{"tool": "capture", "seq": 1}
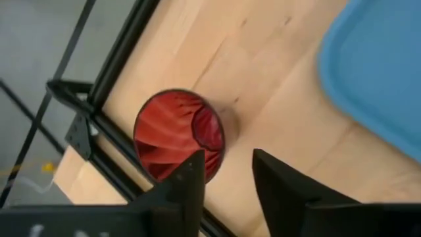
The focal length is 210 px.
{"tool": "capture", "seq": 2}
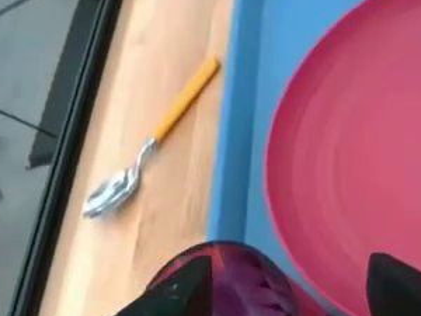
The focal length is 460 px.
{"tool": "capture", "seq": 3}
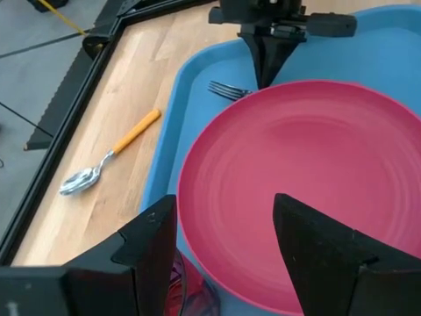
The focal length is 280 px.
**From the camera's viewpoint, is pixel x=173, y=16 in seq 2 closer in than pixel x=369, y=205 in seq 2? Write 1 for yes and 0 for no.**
0

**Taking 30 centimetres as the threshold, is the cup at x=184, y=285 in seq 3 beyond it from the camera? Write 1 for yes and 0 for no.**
0

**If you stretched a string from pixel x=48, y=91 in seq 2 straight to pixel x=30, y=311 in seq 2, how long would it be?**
I get 233.6 centimetres.

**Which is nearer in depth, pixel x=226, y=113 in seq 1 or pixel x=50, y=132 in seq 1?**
That's pixel x=226, y=113 in seq 1.

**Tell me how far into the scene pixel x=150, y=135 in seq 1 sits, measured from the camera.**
22.4 centimetres from the camera.

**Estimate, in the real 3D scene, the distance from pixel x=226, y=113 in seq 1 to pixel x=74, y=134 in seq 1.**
Roughly 26.2 centimetres in a straight line.

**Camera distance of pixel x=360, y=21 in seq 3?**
Somewhere near 39.3 centimetres.

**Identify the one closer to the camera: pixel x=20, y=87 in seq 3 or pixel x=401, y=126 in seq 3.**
Pixel x=401, y=126 in seq 3, it seems.

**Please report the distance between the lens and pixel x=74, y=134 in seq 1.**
Around 35.6 centimetres.

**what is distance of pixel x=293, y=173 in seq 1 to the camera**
I'd estimate 7.4 centimetres.

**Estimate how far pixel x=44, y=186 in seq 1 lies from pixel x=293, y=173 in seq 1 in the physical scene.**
Estimated: 222.6 centimetres.

